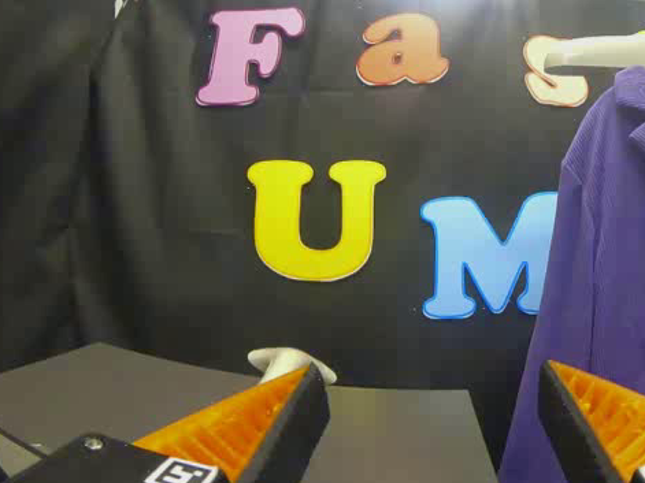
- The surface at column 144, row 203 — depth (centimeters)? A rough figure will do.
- 103 centimeters
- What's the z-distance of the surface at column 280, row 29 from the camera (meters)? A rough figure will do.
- 1.08 meters
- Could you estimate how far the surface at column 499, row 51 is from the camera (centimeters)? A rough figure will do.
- 97 centimeters
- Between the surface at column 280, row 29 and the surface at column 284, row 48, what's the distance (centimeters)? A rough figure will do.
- 7 centimeters
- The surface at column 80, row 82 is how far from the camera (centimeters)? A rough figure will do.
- 99 centimeters
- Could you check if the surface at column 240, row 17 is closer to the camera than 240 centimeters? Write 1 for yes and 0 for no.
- 1
